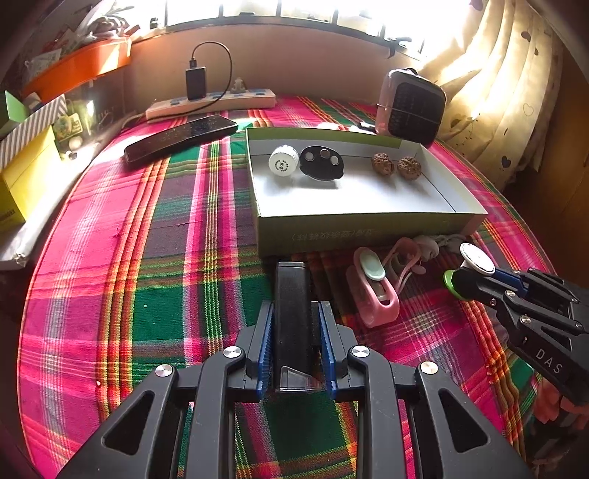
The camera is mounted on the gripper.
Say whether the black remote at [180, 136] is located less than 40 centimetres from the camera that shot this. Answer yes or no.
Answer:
yes
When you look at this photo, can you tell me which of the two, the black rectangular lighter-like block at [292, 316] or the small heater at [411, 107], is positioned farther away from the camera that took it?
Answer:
small heater
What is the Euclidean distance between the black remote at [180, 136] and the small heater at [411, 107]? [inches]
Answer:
13.5
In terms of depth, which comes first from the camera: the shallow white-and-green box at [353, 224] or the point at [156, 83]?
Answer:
shallow white-and-green box at [353, 224]
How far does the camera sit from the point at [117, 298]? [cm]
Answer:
11.9
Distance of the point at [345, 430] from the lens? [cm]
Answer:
9.1
